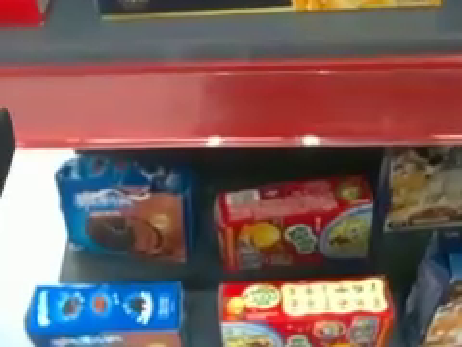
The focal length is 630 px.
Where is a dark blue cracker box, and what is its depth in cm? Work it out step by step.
Location: (102, 328)
Edges: (27, 329), (180, 326)
Size in the image = sqrt((180 - 27)^2 + (329 - 326)^2) = 153 px
Real size ≈ 12.4 cm
Distance from the camera = focal length * real size / size in the image = 630 * 12.4 / 153 = 51.1 cm
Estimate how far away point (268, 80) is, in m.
0.27
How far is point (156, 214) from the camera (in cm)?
58.9
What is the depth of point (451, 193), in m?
0.60
